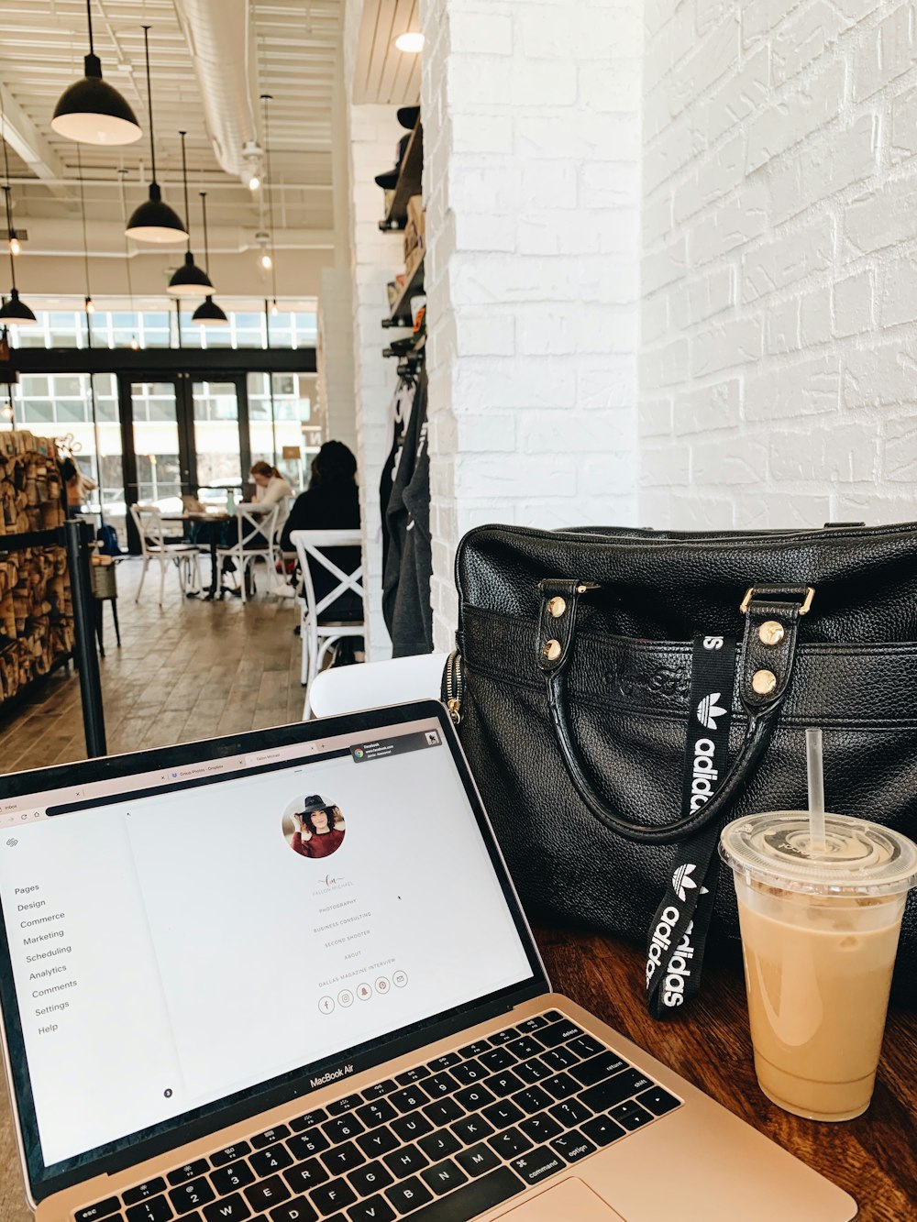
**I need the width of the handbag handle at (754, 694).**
~15.5 centimeters.

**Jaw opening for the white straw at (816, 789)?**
~0.8 centimeters.

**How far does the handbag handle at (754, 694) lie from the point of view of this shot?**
~82.6 centimeters.

